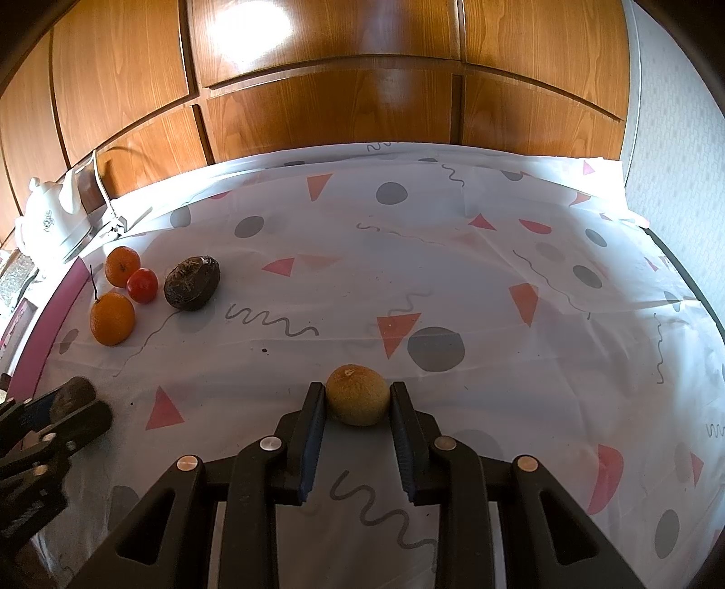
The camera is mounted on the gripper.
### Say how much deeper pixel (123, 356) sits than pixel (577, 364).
0.021 m

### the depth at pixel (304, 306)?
0.167 m

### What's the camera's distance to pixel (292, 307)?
0.166 m

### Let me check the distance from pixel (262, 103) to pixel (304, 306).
0.348 m

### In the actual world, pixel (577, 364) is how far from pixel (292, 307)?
0.175 m

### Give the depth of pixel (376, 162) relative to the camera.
0.324 m

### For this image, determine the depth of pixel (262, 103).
0.302 m

